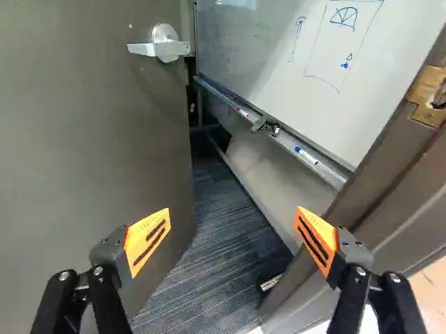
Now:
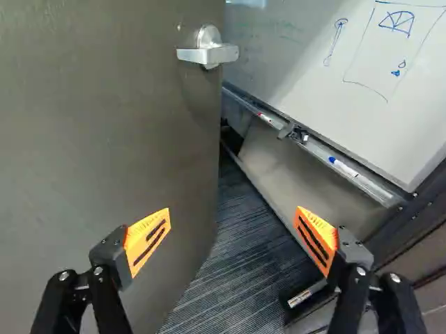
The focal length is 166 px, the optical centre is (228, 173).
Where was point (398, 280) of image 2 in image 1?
on the gripper
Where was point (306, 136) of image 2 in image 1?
[277, 129]
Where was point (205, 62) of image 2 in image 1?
[154, 54]
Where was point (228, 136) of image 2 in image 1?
[215, 133]
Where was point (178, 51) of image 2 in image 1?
[128, 45]
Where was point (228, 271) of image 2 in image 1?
[209, 259]
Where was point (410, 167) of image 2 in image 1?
[360, 152]
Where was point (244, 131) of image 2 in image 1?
[232, 129]
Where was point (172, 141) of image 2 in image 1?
[133, 126]
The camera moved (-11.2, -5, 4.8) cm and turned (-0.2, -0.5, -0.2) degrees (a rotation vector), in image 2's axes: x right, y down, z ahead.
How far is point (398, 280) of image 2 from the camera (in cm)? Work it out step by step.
Match in image 1: it moves with the camera, so can't triangulate
Depth ~ 9.5 cm
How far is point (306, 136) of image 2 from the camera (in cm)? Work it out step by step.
Match in image 1: (277, 129)
Lens distortion: small
Corrected for the turn = (277, 129) rotated by (0.2, 0.5, 0.2) degrees = (279, 128)
Parallax in x = 279 - 306 = -27 px
Pixels from centre = 279 - 228 = 51 px
Depth = (focal length * move right - pixels from centre * move ahead) / parallax = (166 * (-11.2) - 51 * 4.8) / (-27) = (-1859.2 - 244.8) / (-27) = -2104 / (-27) = 77.9 cm
